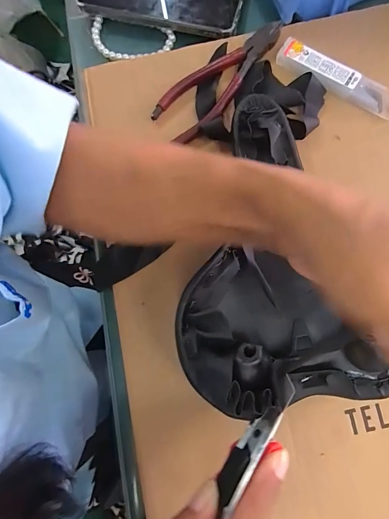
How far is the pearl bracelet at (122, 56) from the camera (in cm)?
31.7
